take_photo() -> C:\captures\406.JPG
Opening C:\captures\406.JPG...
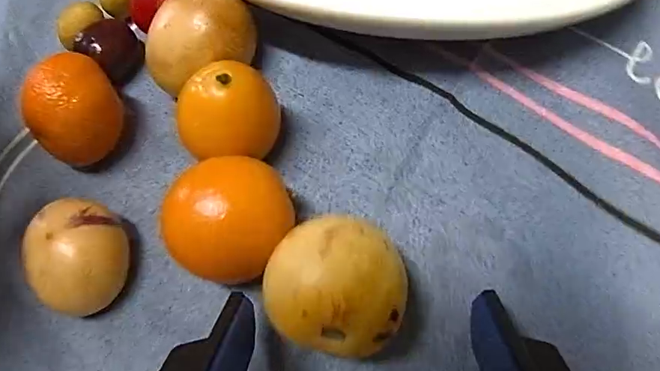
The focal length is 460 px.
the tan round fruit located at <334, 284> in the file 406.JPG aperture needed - 3.7 centimeters
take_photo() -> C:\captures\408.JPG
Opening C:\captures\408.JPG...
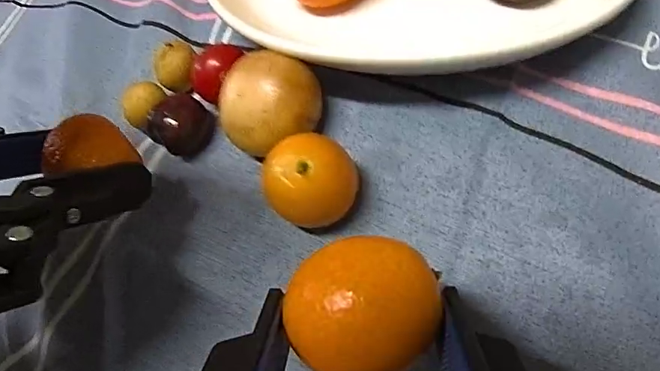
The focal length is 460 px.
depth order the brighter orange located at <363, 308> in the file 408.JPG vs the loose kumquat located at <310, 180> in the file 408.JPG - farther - the loose kumquat
